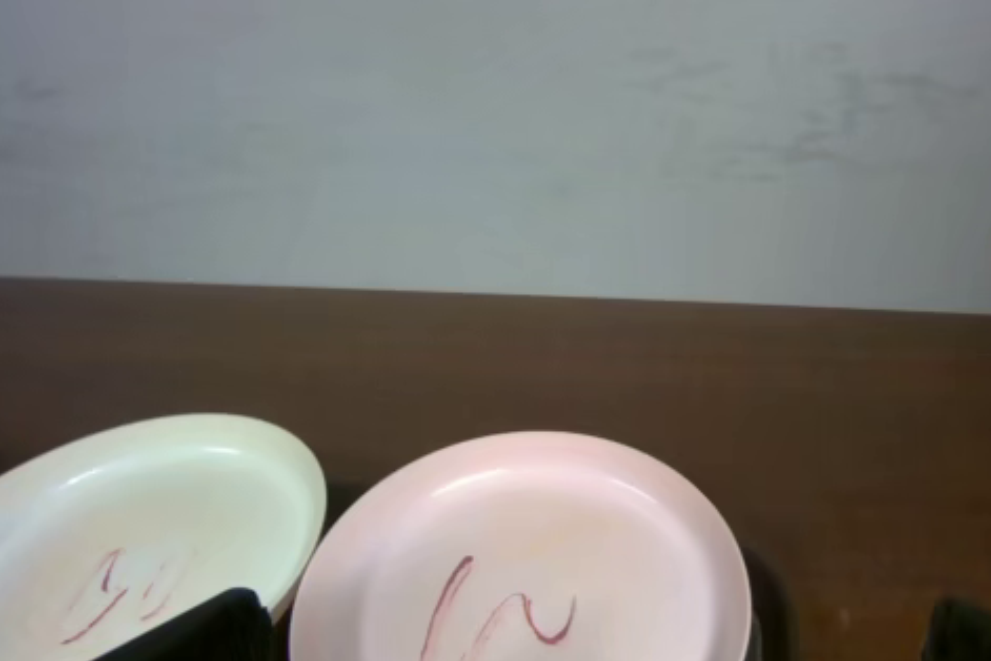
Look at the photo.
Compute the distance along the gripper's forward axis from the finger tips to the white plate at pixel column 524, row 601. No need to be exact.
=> 15 centimeters
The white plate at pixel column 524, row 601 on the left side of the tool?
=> yes
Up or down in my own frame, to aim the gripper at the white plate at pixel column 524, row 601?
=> down
